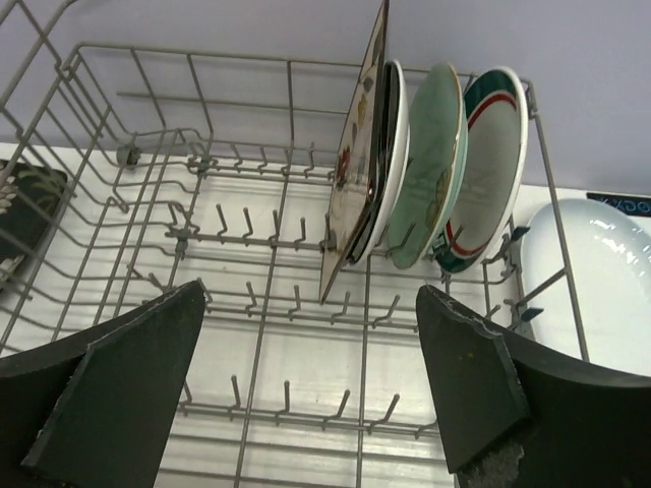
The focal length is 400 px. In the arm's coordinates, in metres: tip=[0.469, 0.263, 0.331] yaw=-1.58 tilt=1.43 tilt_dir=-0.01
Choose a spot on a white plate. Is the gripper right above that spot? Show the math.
White plate: at (399, 142)
Spot straight below the gripper: (321, 416)
Gap right in the image ~ 0.060 m
Gap up in the image ~ 0.162 m
Image right, in the arm's axes = (cos(yaw), sin(yaw)) = (cos(-1.58), sin(-1.58)) = (-0.009, -1.000)
Image up, in the arm's axes = (-sin(yaw), cos(yaw)) = (1.000, -0.009)
Move = gap right * image right + gap up * image up = 0.060 * (-0.009, -1.000) + 0.162 * (1.000, -0.009) = (0.161, -0.061) m
Goal = tip + move = (0.469, 0.263) + (0.161, -0.061) = (0.630, 0.202) m
Length of the move = sqrt(0.161**2 + (-0.061)**2) = 0.172 m
Lined up (within 0.02 m)? 0.172 >= 0.02, so no
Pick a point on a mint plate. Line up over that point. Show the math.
Mint plate: at (432, 163)
Spot straight below the gripper: (321, 416)
Gap right in the image ~ 0.102 m
Gap up in the image ~ 0.195 m
Image right, in the arm's axes = (cos(yaw), sin(yaw)) = (cos(-1.58), sin(-1.58)) = (-0.009, -1.000)
Image up, in the arm's axes = (-sin(yaw), cos(yaw)) = (1.000, -0.009)
Move = gap right * image right + gap up * image up = 0.102 * (-0.009, -1.000) + 0.195 * (1.000, -0.009) = (0.194, -0.104) m
Goal = tip + move = (0.469, 0.263) + (0.194, -0.104) = (0.663, 0.159) m
Length of the move = sqrt(0.194**2 + (-0.104)**2) = 0.220 m
Lined up before the move (within 0.02 m)? 0.220 >= 0.02, so no
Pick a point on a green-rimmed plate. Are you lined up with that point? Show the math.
Green-rimmed plate: at (488, 153)
Spot straight below the gripper: (321, 416)
Gap right in the image ~ 0.156 m
Gap up in the image ~ 0.207 m
Image right, in the arm's axes = (cos(yaw), sin(yaw)) = (cos(-1.58), sin(-1.58)) = (-0.009, -1.000)
Image up, in the arm's axes = (-sin(yaw), cos(yaw)) = (1.000, -0.009)
Move = gap right * image right + gap up * image up = 0.156 * (-0.009, -1.000) + 0.207 * (1.000, -0.009) = (0.206, -0.158) m
Goal = tip + move = (0.469, 0.263) + (0.206, -0.158) = (0.675, 0.105) m
Length of the move = sqrt(0.206**2 + (-0.158)**2) = 0.260 m
Lined up (within 0.02 m)? 0.260 >= 0.02, so no
